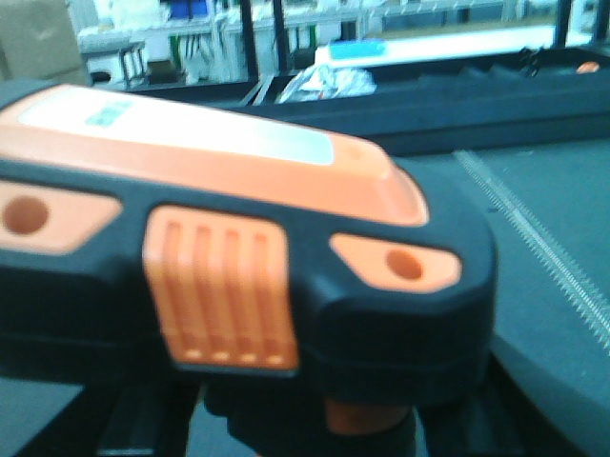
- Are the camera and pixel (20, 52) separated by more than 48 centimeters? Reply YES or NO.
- YES
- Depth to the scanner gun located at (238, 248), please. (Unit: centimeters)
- ~7.0 centimeters
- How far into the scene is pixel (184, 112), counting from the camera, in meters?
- ~0.101 meters
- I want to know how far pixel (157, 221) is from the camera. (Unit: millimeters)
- ~70 millimeters
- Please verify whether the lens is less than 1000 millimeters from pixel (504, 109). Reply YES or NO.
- YES
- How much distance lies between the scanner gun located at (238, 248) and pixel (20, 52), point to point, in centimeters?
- ~104.9 centimeters
